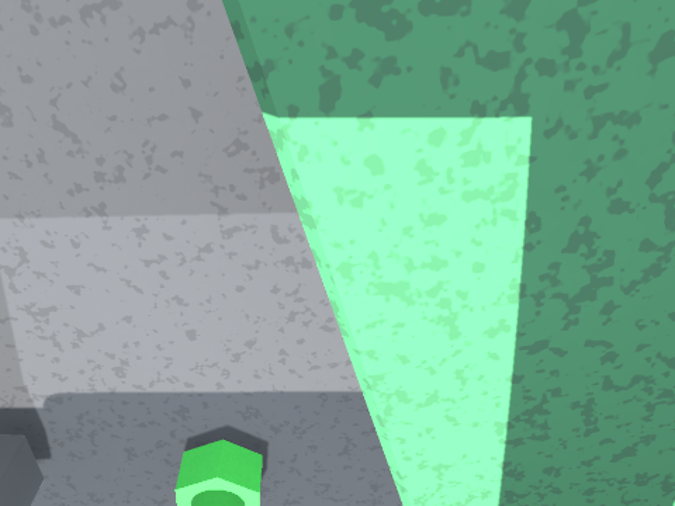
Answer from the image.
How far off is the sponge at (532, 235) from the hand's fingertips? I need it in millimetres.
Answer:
approx. 81 millimetres
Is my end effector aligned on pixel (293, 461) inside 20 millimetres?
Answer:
yep
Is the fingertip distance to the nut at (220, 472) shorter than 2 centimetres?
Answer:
yep
